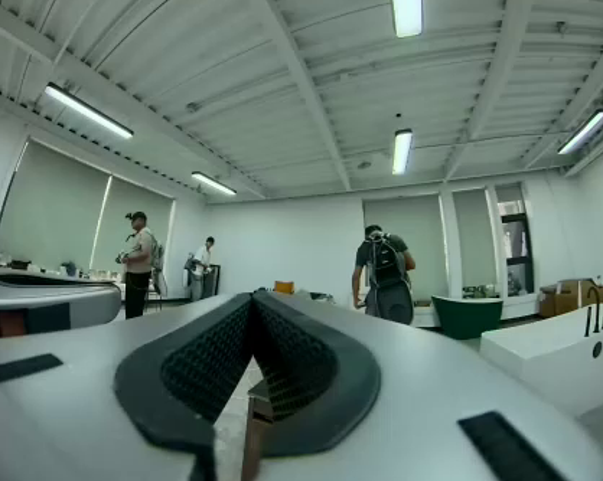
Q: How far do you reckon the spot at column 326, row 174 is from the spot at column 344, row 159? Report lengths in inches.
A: About 29.8 in
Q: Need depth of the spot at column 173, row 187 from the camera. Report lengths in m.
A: About 4.513 m
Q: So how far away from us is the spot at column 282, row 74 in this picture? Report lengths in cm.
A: About 165.8 cm
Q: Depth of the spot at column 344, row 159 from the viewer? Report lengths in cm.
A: About 343.2 cm
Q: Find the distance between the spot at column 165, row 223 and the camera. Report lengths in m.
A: About 4.507 m
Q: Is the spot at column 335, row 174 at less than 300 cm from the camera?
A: No
